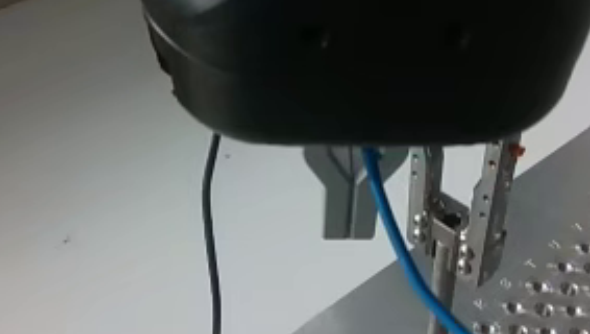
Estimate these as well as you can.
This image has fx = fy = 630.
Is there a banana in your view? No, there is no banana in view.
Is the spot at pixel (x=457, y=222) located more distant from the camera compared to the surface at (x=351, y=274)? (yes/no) no
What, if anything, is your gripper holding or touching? Possibly the blue cable, but it's unclear.
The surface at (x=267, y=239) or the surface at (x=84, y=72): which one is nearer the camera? surface at (x=267, y=239)
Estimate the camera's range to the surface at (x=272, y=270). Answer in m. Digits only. 1.23
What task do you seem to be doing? Possibly handling or routing a cable.
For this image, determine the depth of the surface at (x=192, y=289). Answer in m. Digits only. 1.22
